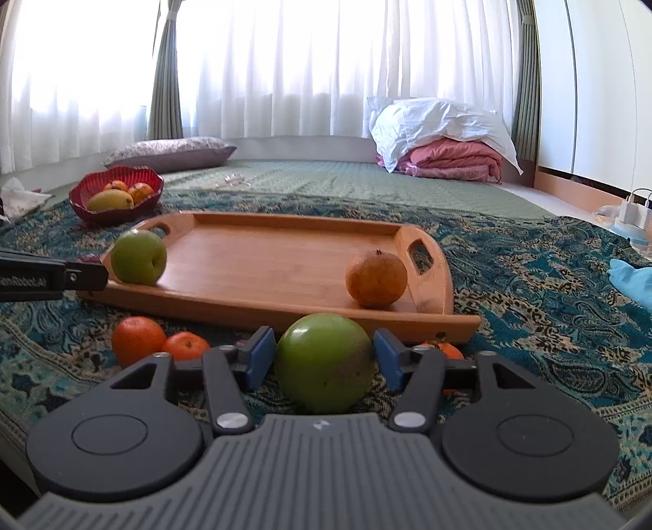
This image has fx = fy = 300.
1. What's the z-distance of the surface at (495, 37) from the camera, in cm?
Somewhere near 124.5 cm.
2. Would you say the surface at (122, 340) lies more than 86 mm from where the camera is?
yes
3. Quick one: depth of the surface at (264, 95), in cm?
That's 157.6 cm.
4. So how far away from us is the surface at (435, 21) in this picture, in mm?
1283 mm.
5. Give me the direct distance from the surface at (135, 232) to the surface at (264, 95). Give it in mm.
Around 1634 mm.
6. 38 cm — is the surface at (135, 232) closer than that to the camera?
yes
